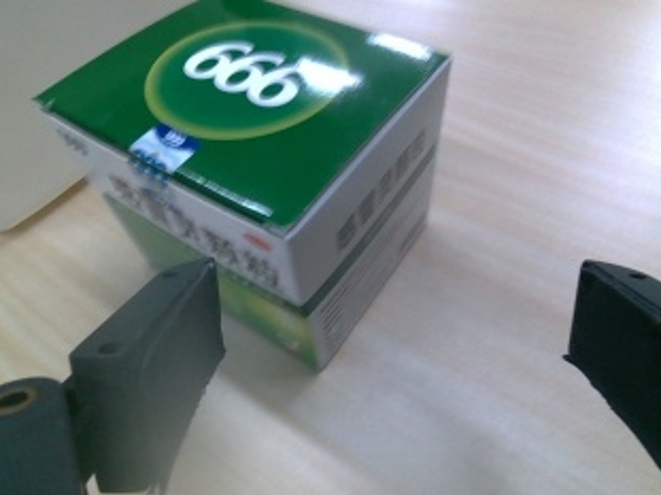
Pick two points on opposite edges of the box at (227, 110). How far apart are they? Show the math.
Physical size ≈ 11.2 cm
Endpoints: (122, 42), (417, 235)
Size in the image = sqrt((417 - 122)^2 + (235 - 42)^2) = 353 px
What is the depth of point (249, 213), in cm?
9.7
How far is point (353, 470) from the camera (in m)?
0.135
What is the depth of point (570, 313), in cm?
16.4
